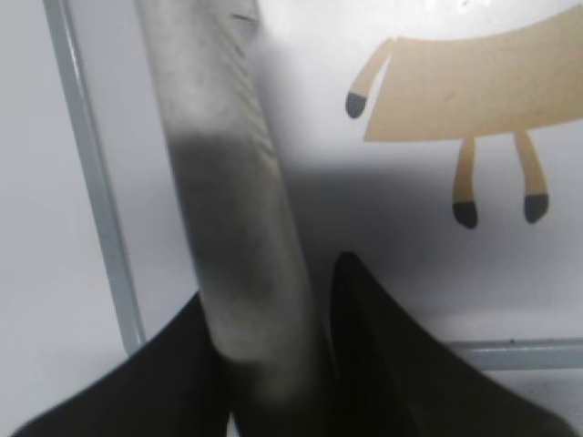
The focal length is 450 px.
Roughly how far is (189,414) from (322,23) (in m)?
0.089

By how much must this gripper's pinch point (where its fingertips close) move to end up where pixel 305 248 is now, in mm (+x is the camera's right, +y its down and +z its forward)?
(5, -13, 3)

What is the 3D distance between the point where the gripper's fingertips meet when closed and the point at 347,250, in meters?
0.020

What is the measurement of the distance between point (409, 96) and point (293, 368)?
6.8cm

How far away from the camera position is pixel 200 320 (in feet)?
0.288

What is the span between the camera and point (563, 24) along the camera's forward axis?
0.320 feet

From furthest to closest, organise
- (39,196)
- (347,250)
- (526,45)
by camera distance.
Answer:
(39,196), (347,250), (526,45)

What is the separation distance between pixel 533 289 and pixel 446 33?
0.218 ft

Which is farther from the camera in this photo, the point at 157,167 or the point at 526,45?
the point at 157,167

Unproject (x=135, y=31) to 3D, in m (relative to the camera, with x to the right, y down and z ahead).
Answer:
(-0.042, -0.046, 0.121)

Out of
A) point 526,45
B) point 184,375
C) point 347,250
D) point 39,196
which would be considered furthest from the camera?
point 39,196

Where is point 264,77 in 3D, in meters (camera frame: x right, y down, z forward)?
(-0.007, -0.032, 0.115)

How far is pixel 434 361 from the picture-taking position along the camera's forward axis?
7.3cm

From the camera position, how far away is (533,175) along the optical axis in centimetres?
10.6

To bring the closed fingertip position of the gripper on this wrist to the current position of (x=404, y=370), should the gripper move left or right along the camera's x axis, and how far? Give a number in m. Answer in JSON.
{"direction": "right", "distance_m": 0.019}

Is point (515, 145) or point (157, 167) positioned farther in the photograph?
point (157, 167)

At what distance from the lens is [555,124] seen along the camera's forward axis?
10.3 centimetres

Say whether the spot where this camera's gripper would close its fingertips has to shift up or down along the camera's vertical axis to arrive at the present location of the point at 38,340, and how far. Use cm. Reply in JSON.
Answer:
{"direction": "down", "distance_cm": 2.5}

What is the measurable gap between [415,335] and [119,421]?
0.051 metres

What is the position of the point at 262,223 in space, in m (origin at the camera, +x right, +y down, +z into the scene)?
(-0.005, 0.004, 0.074)

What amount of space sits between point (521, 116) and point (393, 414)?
7.5cm

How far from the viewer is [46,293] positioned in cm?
15.5

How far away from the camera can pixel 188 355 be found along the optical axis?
7.6cm

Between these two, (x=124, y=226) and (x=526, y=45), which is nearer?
(x=526, y=45)

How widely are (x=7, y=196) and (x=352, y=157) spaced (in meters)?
0.114

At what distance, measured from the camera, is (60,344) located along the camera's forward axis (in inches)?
6.29

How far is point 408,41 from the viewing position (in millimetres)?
105
